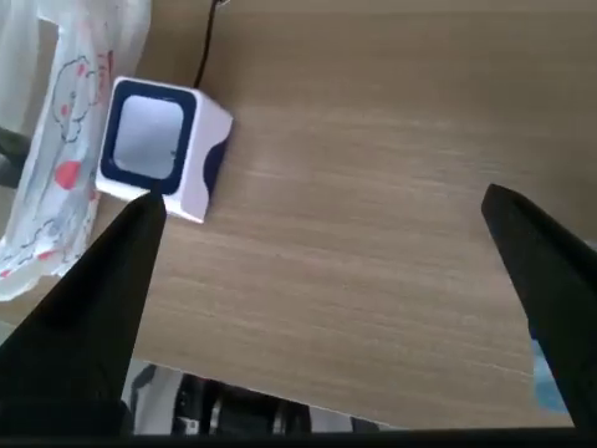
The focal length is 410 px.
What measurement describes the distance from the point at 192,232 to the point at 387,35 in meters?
0.267

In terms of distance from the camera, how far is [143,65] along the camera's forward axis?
16.95 inches

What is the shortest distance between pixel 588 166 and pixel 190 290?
370 millimetres

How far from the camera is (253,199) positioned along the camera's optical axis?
15.41 inches

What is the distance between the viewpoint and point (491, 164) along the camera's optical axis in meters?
0.359

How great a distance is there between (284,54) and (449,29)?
15.8 centimetres

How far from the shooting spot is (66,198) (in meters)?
0.395

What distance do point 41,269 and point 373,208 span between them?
33.0 centimetres

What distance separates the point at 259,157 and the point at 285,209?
0.192 ft

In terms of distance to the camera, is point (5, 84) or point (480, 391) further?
point (5, 84)

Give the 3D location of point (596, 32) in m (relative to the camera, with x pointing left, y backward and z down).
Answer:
(-0.259, -0.356, -0.166)

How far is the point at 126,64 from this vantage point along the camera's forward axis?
1.429 ft

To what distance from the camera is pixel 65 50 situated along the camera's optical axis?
0.364m

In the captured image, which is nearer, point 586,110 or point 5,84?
point 586,110

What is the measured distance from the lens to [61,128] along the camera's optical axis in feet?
1.208

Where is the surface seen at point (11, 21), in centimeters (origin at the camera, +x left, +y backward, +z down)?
(29.8, -41.0, -21.0)

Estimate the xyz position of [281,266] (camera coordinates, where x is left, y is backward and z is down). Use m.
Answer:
(0.016, -0.380, 0.040)

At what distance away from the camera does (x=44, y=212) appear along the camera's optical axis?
14.84 inches

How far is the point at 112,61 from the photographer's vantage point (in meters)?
0.427

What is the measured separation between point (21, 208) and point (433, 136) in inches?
14.75

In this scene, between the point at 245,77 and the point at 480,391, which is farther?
the point at 245,77
